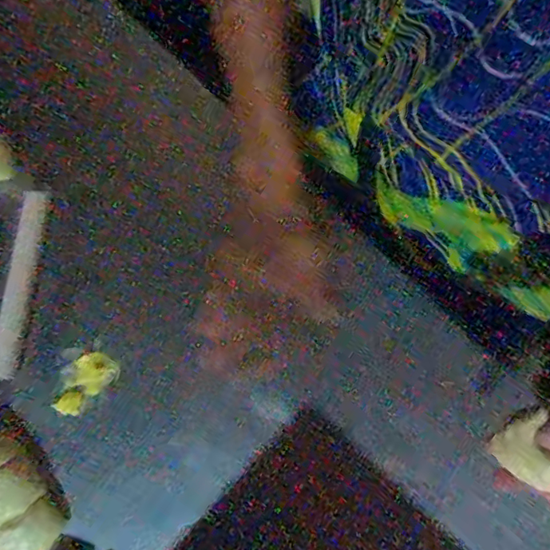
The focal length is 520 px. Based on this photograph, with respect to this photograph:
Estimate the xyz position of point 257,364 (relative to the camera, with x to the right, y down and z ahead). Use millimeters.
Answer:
(-15, 79, 456)

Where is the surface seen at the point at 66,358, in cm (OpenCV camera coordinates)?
(-18.1, 7.2, 45.1)

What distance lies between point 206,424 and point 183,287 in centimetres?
12.1

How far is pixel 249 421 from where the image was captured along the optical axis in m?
0.44

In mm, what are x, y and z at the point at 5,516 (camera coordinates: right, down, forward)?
(-208, 186, 401)

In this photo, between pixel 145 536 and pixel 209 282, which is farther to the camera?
pixel 209 282

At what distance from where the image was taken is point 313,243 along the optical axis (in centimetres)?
46.2

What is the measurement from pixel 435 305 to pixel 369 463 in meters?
0.14

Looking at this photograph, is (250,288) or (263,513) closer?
(263,513)

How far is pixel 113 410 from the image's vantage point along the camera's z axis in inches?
17.44

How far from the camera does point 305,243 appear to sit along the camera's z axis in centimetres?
46.3

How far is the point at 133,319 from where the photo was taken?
0.46 metres

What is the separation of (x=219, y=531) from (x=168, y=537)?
0.132ft

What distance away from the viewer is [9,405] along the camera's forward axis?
0.43m

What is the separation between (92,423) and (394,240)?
30.0 cm

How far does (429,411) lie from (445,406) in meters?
0.01

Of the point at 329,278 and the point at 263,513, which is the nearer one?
the point at 263,513

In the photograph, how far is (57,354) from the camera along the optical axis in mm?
451

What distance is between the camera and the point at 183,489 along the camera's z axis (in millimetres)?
425

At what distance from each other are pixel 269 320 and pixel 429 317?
0.14 metres

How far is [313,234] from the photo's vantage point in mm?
462
